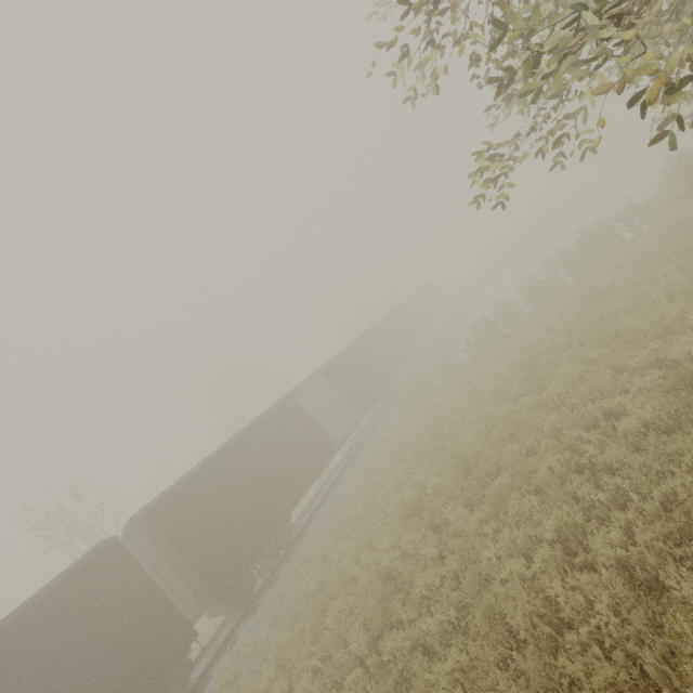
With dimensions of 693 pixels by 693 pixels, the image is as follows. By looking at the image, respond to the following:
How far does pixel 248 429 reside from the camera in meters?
14.6

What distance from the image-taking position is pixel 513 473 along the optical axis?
7.30 metres

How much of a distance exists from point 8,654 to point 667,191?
82.0 ft

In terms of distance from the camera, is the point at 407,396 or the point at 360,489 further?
the point at 407,396

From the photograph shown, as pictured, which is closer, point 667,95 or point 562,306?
point 667,95

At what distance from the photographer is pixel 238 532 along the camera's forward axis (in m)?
12.0

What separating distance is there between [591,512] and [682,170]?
1449cm

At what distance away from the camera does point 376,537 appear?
10.3 m

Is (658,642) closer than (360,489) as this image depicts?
Yes

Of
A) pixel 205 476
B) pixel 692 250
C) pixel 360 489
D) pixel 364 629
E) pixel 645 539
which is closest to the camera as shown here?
pixel 645 539

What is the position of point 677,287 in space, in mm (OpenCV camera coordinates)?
(8040, -1434, 8422)

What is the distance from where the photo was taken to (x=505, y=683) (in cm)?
399

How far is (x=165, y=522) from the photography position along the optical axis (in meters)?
10.9

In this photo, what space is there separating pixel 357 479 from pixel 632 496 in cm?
1179

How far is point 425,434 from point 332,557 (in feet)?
17.7

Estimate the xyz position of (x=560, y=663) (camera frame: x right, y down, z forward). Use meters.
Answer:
(2.39, 3.55, 3.88)

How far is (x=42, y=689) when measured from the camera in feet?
25.1

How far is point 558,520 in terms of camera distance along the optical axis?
17.8 ft

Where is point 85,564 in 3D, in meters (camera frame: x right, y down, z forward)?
(-6.94, 5.79, 9.20)

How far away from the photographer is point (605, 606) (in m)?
3.97

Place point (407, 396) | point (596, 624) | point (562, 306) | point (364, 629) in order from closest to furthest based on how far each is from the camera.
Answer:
point (596, 624), point (364, 629), point (562, 306), point (407, 396)
